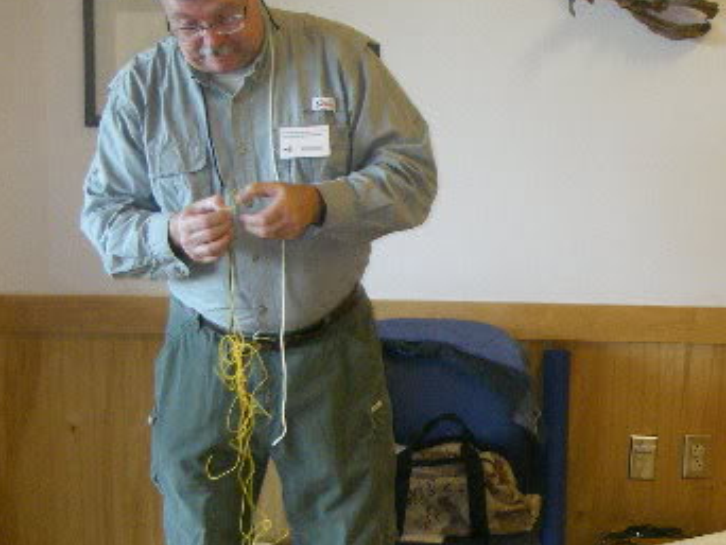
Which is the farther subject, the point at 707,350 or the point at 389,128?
the point at 707,350

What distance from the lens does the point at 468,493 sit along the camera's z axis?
9.37 ft

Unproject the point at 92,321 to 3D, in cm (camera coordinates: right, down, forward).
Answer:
(-62, 11, 332)

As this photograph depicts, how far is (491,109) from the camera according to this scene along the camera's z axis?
3.27 m

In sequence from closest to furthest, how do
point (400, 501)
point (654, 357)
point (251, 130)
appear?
point (251, 130) < point (400, 501) < point (654, 357)

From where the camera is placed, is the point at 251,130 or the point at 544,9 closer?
the point at 251,130

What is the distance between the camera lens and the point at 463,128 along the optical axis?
10.7 ft

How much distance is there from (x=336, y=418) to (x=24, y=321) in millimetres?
1165

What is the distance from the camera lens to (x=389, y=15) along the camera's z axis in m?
3.24

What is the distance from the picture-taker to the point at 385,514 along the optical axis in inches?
98.5

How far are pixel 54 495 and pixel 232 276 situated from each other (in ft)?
4.26

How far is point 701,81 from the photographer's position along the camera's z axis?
3.25m

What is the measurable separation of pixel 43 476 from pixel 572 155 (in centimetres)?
146

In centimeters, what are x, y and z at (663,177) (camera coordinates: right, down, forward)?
(70, -22, 329)

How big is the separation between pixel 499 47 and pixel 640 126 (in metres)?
0.37

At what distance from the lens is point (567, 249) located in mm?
3315

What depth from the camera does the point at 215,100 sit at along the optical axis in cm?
238

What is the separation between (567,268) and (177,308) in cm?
116

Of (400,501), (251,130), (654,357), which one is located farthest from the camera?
(654,357)

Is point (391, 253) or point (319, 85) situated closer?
point (319, 85)

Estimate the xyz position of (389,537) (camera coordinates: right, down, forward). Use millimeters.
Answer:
(47, 474, 2519)

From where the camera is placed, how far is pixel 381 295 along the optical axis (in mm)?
3336

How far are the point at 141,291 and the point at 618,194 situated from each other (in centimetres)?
113
